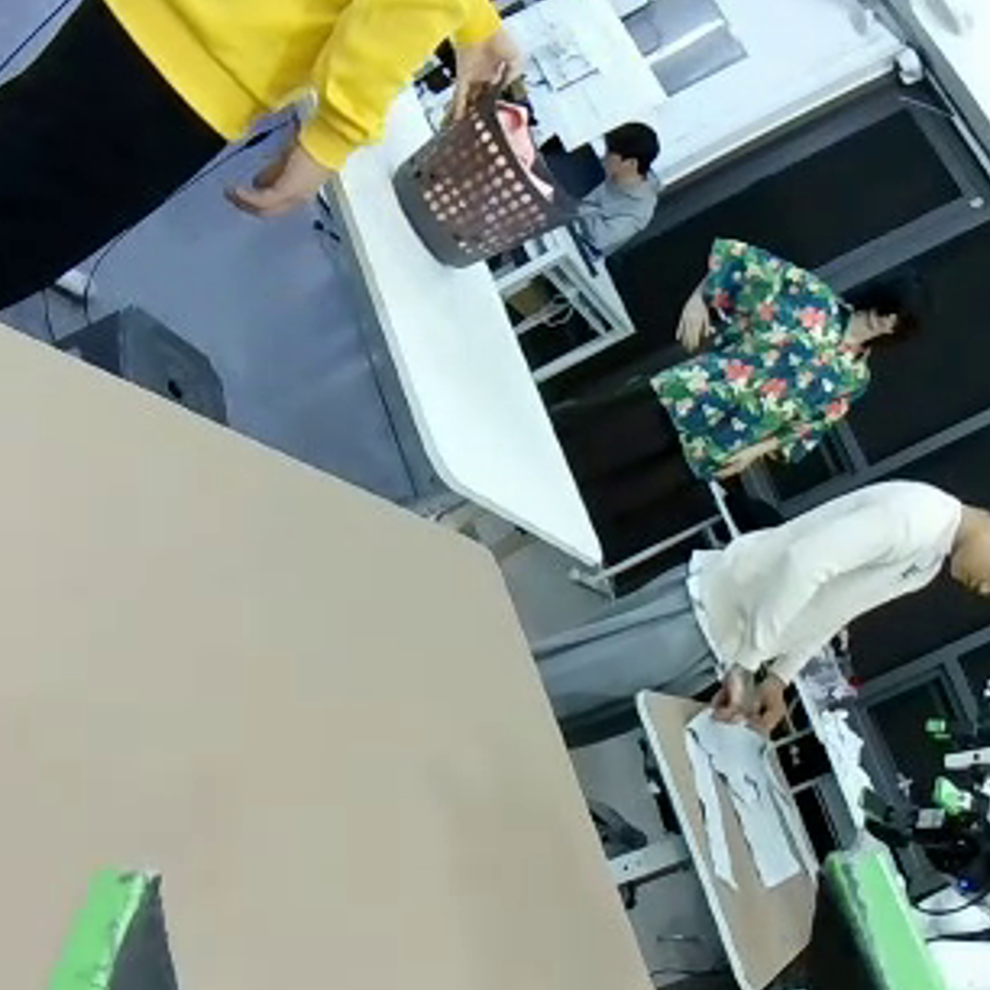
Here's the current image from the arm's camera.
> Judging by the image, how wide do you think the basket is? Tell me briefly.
Around 0.18 metres, I'd say.
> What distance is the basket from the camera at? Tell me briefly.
Looks like 1.66 metres.
